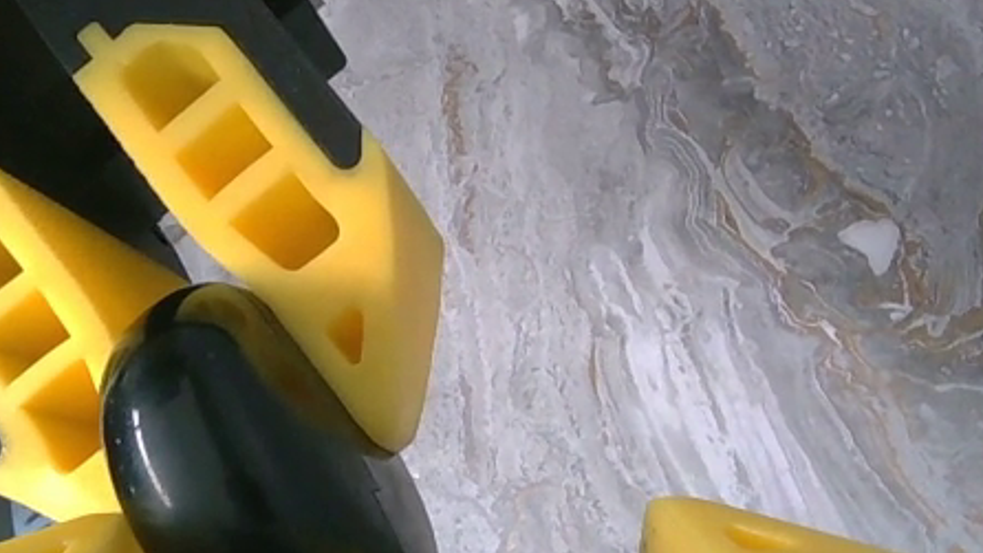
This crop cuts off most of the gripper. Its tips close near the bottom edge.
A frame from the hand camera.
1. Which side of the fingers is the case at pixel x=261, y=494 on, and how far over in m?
0.013 left
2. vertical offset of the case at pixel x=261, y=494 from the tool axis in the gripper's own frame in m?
0.011 up
